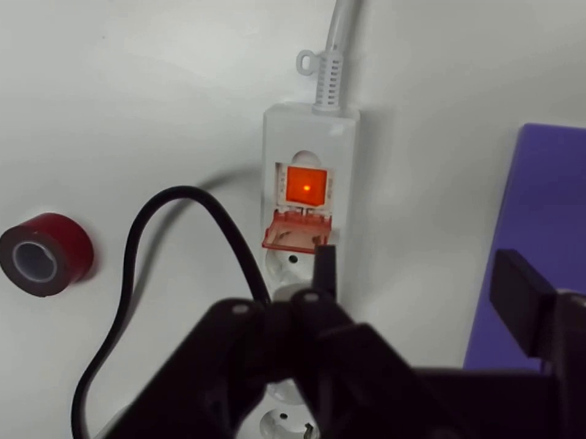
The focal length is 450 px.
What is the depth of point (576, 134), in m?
0.255
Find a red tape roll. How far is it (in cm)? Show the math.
Position in the image: (44, 247)
Opposite edges: (29, 220), (63, 289)
Size in pixels = sqrt((63 - 29)^2 + (289 - 220)^2) = 77 px
Physical size ≈ 5.0 cm
Distance from the camera = focal length * physical size / size in pixels = 450 * 5.0 / 77 = 29.2 cm
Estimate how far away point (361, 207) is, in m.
0.283
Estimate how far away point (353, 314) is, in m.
0.312
